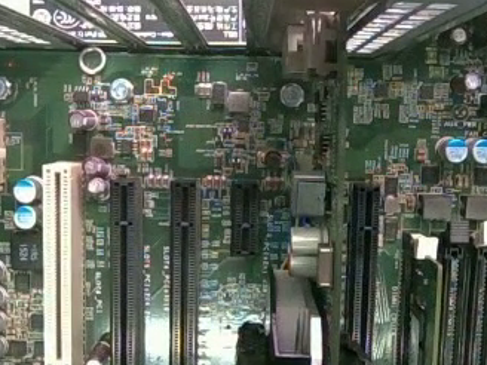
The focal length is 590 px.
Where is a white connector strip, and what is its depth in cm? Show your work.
Location: (64, 266)
Opposite edges: (43, 290), (83, 289)
Apparent span = sqrt((83 - 43)^2 + (290 - 289)^2) = 40 px
Actual span ≈ 1.3 cm
Distance from the camera = focal length * actual span / apparent span = 590 * 1.3 / 40 = 19.2 cm
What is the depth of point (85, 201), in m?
0.201
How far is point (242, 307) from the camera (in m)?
0.207
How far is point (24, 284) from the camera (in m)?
0.204
